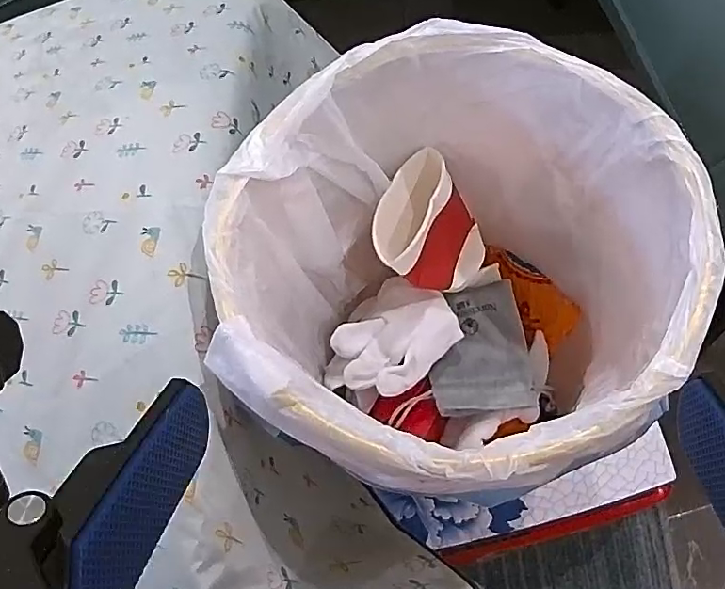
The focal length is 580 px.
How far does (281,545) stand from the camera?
302 mm

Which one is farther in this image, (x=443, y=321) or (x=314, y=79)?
(x=443, y=321)

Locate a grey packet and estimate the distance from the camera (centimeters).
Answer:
(485, 349), 39.8 centimeters

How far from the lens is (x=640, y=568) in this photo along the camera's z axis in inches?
22.21

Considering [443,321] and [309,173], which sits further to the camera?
[443,321]

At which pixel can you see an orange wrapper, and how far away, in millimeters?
[548, 311], 423 millimeters

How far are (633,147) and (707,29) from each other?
26.6cm

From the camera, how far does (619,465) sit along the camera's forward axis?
44.0cm

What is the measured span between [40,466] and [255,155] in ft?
0.67

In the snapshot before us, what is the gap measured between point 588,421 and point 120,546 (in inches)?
7.13

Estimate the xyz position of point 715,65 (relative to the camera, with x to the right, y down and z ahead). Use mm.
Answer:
(312, -200, 423)

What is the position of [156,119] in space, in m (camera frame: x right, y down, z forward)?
(-0.143, -0.115, 0.369)

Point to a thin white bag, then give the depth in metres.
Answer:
(536, 118), 0.346 metres

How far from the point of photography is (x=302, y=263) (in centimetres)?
35.8

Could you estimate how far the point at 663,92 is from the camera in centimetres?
49.3

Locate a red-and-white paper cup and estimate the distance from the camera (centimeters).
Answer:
(426, 222), 35.9 centimeters

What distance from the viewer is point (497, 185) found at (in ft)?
1.33

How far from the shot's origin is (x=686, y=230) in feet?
0.83

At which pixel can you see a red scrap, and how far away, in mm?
[403,410], 386 mm

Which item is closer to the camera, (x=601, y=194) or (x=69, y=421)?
(x=69, y=421)

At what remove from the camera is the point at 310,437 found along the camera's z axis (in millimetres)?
238

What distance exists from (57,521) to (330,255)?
314 mm
